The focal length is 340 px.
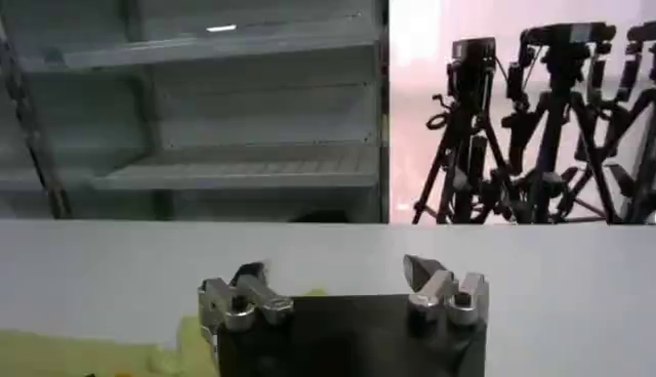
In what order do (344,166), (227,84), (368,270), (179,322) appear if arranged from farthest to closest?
(227,84) → (344,166) → (368,270) → (179,322)

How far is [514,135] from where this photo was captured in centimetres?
96.7

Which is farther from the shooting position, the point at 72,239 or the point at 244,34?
the point at 244,34

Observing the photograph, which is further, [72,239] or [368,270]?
[72,239]

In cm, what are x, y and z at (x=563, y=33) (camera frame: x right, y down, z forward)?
(60.8, -42.5, 88.3)

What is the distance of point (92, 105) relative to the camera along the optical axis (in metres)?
1.084

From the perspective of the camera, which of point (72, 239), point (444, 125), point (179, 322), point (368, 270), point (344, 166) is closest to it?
point (179, 322)

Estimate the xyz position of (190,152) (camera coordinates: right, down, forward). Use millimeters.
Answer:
(-549, -166, 1309)

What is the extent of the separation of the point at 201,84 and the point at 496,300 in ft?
4.154

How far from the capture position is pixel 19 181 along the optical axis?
1100 mm

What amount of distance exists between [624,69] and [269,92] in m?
1.156

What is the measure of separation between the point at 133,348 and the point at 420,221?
115.9 centimetres

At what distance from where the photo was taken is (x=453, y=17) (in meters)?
1.208

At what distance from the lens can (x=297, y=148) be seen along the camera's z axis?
1243 mm

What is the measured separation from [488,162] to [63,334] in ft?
3.546

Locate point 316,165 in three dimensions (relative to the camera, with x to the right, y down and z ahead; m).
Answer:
(-0.048, -0.090, 1.034)

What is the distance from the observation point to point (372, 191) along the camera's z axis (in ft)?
4.237

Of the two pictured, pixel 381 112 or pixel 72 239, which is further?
pixel 381 112

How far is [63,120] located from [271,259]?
0.958 metres

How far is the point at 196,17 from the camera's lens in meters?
1.226

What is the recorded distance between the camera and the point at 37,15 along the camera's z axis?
0.911m

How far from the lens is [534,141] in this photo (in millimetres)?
1015

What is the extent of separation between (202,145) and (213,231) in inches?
37.41
